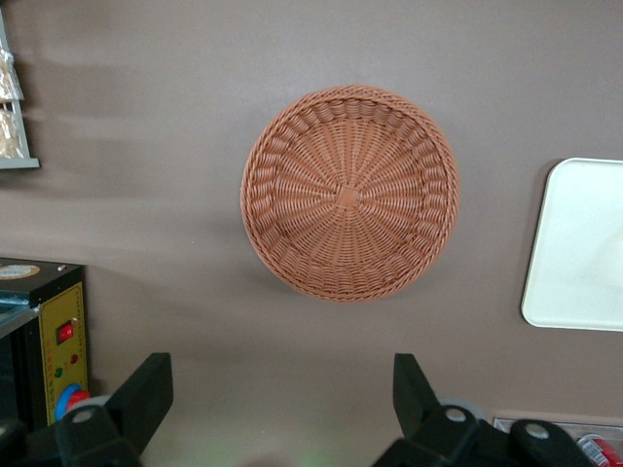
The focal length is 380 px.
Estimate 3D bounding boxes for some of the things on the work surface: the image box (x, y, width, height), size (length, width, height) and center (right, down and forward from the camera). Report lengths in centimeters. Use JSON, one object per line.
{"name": "round wicker basket", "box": [241, 86, 217, 216], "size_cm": [28.2, 28.1, 6.0], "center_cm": [5.1, -5.1, 53.4]}

